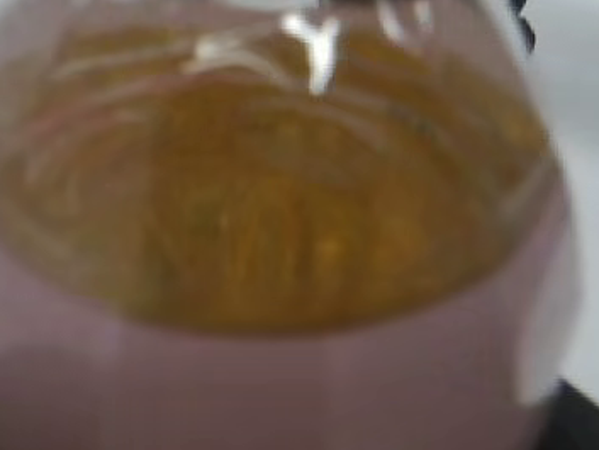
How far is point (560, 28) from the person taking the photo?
0.395 metres

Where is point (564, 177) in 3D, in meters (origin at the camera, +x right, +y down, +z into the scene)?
(0.098, -0.018, 0.324)

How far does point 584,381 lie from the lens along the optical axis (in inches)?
10.29

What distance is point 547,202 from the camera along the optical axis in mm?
317

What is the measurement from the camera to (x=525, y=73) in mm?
370

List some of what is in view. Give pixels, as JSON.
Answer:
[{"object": "bottle", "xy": [250, 258]}]

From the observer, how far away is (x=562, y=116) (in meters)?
0.348

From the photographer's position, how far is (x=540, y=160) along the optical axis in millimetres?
333

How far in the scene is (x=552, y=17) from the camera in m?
0.400

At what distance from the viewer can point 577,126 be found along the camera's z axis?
344 millimetres
